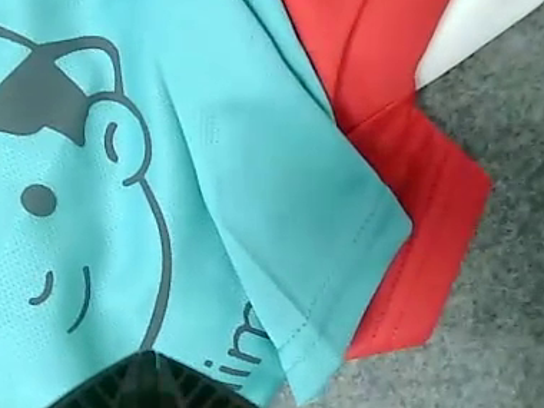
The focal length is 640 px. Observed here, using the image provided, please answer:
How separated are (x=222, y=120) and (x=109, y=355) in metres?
0.076

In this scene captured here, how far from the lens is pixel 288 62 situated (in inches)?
7.17

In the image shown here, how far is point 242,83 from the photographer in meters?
0.178

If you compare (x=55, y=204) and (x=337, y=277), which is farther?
(x=337, y=277)

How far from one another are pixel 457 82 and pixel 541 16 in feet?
0.104

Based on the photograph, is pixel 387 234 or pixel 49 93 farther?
pixel 387 234

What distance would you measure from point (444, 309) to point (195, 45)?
0.126 m

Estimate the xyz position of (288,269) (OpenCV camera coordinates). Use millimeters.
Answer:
(5, 19, 192)

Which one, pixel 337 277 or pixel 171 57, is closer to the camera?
pixel 171 57

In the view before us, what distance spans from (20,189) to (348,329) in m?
0.105

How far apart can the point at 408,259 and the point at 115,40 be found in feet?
0.376

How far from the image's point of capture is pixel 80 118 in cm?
18.2

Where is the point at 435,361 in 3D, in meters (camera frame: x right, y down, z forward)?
(0.057, 0.056, 0.232)

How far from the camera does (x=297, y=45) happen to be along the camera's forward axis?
18.2cm

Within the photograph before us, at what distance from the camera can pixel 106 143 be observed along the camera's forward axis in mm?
186

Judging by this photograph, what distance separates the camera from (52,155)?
178 mm

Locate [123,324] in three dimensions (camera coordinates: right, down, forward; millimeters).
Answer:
(-44, 36, 187)

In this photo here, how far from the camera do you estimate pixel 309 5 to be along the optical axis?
181 mm

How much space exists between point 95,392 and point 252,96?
0.097m

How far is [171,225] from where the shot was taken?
18.6cm

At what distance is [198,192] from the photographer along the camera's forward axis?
7.36 inches
